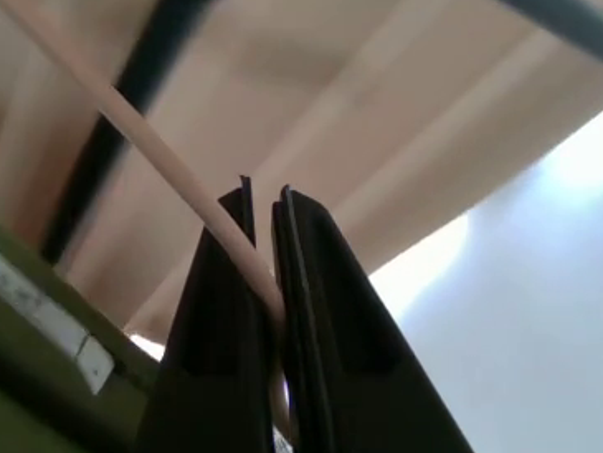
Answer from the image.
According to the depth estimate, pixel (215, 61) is 57 centimetres from the camera.
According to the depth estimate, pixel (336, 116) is 73 centimetres from the camera.
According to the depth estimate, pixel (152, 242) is 84 centimetres from the camera.
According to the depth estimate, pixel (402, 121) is 77 centimetres from the camera.
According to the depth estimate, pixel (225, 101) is 62 centimetres from the camera.
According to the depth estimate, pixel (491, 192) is 95 centimetres from the camera.
